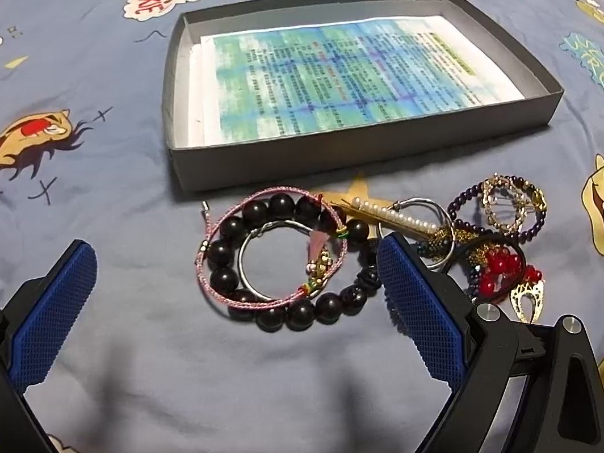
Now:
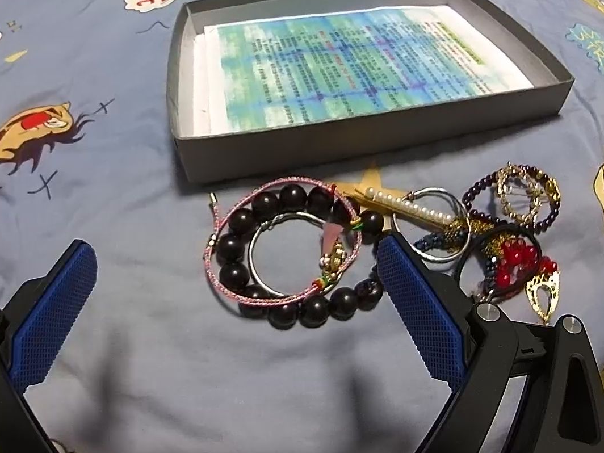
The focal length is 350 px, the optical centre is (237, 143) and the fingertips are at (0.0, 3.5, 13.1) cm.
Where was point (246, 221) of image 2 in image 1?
[236, 228]
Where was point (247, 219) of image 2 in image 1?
[237, 227]
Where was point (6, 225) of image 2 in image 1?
[7, 228]
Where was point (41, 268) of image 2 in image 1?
[41, 269]
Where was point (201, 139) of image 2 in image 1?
[194, 150]
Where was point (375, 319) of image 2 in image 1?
[362, 323]
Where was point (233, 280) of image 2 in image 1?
[223, 284]
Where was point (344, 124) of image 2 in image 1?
[334, 136]
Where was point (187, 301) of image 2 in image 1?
[186, 303]
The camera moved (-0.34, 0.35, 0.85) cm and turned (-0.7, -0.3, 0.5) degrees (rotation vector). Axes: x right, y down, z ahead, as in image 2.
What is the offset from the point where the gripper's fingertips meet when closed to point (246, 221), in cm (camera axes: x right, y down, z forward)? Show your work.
In image 1: (236, 228)
Lens distortion: small
Without the rotation = (236, 228) rotated by (0.7, 0.3, -0.5) degrees = (239, 223)
Parallax in x = 239 - 246 = -7 px, too small to triangulate
Depth by eye ≈ 17.5 cm
Right of the camera = (x - centre x) * depth / focal length = (246 - 237) * 17.5 / 350 = 0.5 cm
Down from the camera = (y - centre y) * depth / focal length = (221 - 143) * 17.5 / 350 = 3.9 cm
From the fingertips = (right, down, depth) - fingertips = (0.5, 3.9, 17.5) - (0.0, 3.5, 13.1) = (0.5, 0.4, 4.4) cm
Is that point where the fingertips would close? no
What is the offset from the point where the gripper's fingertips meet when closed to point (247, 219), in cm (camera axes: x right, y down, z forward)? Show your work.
In image 1: (237, 227)
Lens distortion: small
Without the rotation = (237, 227) rotated by (0.7, 0.3, -0.5) degrees = (240, 222)
Parallax in x = 240 - 247 = -7 px, too small to triangulate
Depth by eye ≈ 17.5 cm
Right of the camera = (x - centre x) * depth / focal length = (247 - 237) * 17.5 / 350 = 0.5 cm
Down from the camera = (y - centre y) * depth / focal length = (219 - 143) * 17.5 / 350 = 3.8 cm
From the fingertips = (right, down, depth) - fingertips = (0.5, 3.8, 17.5) - (0.0, 3.5, 13.1) = (0.5, 0.3, 4.4) cm
Is that point where the fingertips would close? no
